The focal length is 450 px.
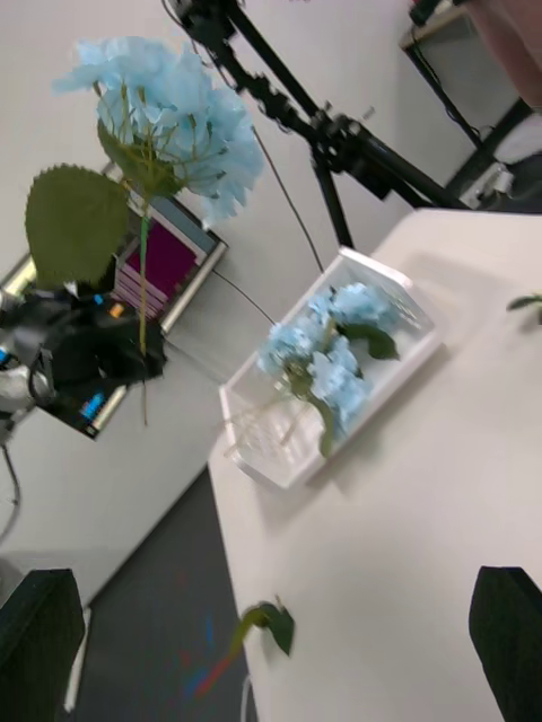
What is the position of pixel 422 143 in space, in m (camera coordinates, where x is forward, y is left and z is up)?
(2.333, -0.834, 1.161)

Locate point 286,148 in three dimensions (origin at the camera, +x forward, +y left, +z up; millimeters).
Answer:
(2101, -99, 1020)

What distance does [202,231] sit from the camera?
2093 millimetres

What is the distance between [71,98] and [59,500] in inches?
83.49

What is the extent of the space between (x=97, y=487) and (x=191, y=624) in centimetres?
104.0

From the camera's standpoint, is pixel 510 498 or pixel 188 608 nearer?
pixel 510 498

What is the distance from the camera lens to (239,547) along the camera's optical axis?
2.435 feet

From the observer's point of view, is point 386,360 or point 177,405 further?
point 177,405

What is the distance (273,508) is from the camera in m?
0.733

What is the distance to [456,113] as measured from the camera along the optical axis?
2.248m

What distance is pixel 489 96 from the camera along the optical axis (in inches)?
88.59

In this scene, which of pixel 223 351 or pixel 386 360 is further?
pixel 223 351

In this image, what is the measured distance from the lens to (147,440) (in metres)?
2.598

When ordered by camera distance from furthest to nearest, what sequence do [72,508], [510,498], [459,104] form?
[72,508] > [459,104] > [510,498]

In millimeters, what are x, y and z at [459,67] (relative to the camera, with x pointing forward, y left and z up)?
(2162, -954, 1459)

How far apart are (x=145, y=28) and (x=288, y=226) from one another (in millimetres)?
1021

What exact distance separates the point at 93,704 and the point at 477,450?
2644mm

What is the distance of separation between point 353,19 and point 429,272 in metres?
1.883

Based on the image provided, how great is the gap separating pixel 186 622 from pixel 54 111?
2318mm

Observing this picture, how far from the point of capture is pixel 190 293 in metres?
2.045

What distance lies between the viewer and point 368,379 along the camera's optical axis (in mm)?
657

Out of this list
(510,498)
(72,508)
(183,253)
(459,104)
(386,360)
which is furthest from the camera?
(72,508)

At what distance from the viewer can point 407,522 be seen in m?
0.518
